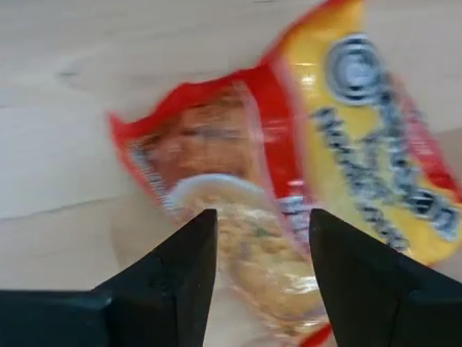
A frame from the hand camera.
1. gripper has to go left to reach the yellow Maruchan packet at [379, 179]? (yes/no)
no
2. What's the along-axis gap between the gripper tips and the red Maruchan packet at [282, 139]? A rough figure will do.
1 inch
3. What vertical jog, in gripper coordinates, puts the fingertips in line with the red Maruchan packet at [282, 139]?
up by 0.8 inches
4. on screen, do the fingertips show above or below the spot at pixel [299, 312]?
above
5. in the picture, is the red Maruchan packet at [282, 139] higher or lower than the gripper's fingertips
higher
